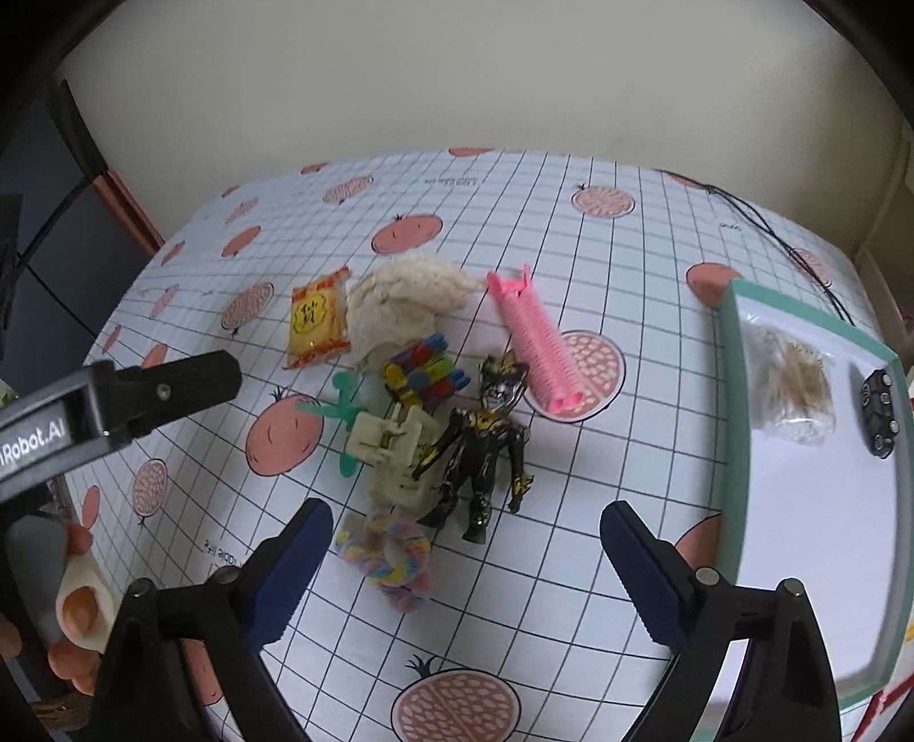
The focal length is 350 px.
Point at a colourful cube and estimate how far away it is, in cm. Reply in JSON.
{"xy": [426, 371], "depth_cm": 18.0}
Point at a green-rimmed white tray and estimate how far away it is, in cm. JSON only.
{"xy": [737, 434], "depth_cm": 14.8}
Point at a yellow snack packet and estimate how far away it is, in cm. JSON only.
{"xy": [319, 317], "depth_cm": 22.6}
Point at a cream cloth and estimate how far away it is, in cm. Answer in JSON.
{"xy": [400, 303], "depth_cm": 20.1}
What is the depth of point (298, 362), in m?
0.220
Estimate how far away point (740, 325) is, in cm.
16.2
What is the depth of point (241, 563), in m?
0.177
